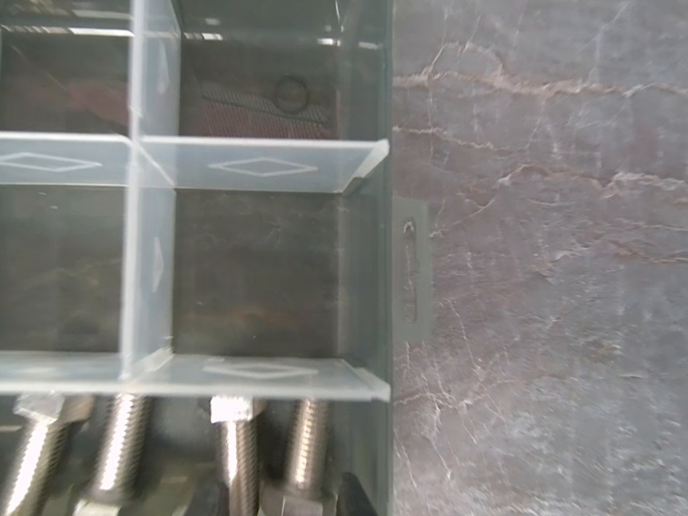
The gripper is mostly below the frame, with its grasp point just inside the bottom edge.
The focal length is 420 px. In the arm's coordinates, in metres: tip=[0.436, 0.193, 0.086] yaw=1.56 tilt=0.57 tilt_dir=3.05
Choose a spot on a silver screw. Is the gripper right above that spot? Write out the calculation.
Silver screw: at (299, 460)
Spot straight below the gripper: (268, 422)
Offset right in the picture: about 0.011 m
Offset up in the picture: about -0.010 m
Picture right, in the arm's axes = (cos(yaw), sin(yaw)) = (cos(1.56), sin(1.56)) = (0.011, 1.000)
Picture up, in the arm's axes = (-sin(yaw), cos(yaw)) = (-1.000, 0.011)
Move = offset right * picture right + offset up * picture up = 0.011 * (0.011, 1.000) + (-0.010) * (-1.000, 0.011) = (0.010, 0.011) m
Goal = tip + move = (0.436, 0.193) + (0.010, 0.011) = (0.446, 0.204) m
Length of the move = sqrt(0.010^2 + 0.011^2) = 0.015 m
Lined up (within 0.02 m)? 0.015 < 0.02, so yes
